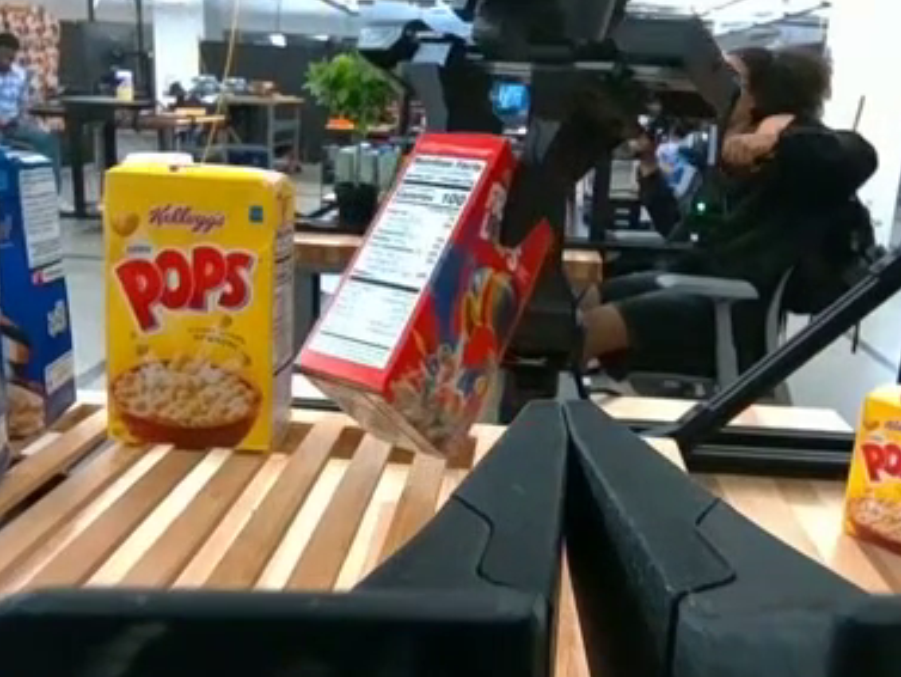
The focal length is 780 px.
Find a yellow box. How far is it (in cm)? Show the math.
Pixel: (197, 216)
Opposite edges: (198, 166), (198, 448)
Apparent span = 448 - 166 = 282 px
Real span ~ 12.2 cm
Distance = focal length * real span / apparent span = 780 * 12.2 / 282 = 33.7 cm
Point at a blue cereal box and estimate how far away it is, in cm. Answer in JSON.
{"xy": [17, 175], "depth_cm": 31.8}
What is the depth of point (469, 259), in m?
0.319
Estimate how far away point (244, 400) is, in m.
0.332
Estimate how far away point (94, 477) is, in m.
0.317
